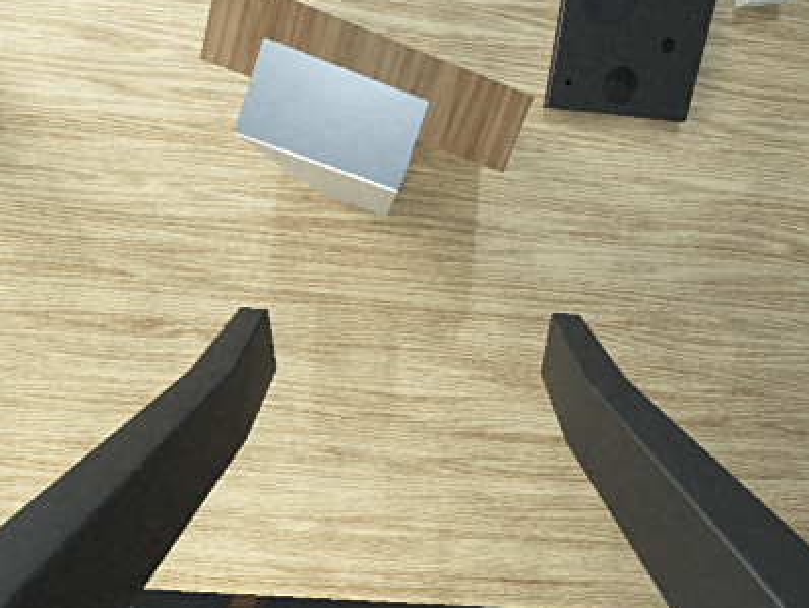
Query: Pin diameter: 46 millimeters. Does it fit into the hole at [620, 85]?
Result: no
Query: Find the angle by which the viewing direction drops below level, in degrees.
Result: ~69°
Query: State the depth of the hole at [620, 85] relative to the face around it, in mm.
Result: ~8 millimeters
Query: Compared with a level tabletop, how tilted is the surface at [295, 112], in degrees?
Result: ~13°
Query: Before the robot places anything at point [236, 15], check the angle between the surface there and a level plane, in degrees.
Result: ~0°
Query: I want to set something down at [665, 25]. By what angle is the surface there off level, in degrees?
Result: ~0°
